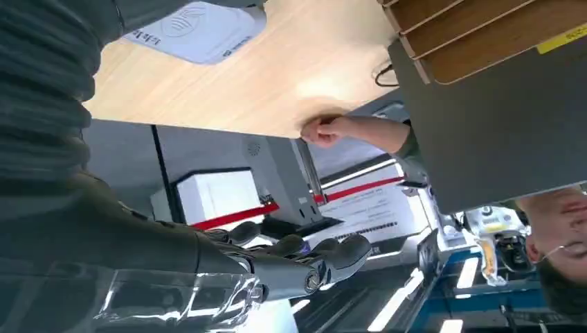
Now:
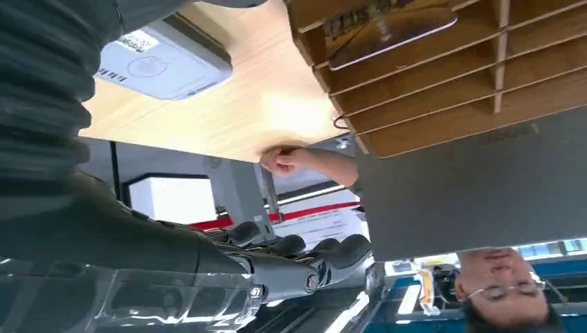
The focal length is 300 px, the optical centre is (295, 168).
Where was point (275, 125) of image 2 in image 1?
[314, 91]
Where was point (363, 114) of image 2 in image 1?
[421, 30]
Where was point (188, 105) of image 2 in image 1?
[224, 74]
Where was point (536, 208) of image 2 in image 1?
out of view
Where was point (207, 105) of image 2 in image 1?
[243, 73]
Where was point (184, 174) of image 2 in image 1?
[226, 168]
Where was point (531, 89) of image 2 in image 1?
out of view
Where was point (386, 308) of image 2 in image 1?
[443, 283]
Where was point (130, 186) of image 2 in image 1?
[178, 186]
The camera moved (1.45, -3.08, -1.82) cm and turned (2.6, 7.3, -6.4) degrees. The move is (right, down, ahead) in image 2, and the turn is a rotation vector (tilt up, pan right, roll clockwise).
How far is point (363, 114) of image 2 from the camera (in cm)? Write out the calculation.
Same point in image 1: (421, 30)
Lens distortion: small
Without the rotation = (421, 30) rotated by (-2.6, -7.3, 6.4) degrees = (389, 64)
Parallax in y = 64 - 114 = -50 px
Pixels from centre = 64 - 168 = -104 px
Depth = (focal length * move down - pixels from centre * move ahead) / parallax = (300 * (-3.08) - (-104) * (-1.82)) / (-50) = (-924 - 189.28) / (-50) = -1113.28 / (-50) = 22.3 cm
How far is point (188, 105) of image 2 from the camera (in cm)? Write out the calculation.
Same point in image 1: (224, 74)
Lens distortion: small
Without the rotation = (224, 74) rotated by (-2.6, -7.3, 6.4) degrees = (194, 76)
Parallax in y = 76 - 105 = -29 px
Pixels from centre = 76 - 168 = -92 px
Depth = (focal length * move down - pixels from centre * move ahead) / parallax = (300 * (-3.08) - (-92) * (-1.82)) / (-29) = (-924 - 167.44) / (-29) = -1091.44 / (-29) = 37.6 cm
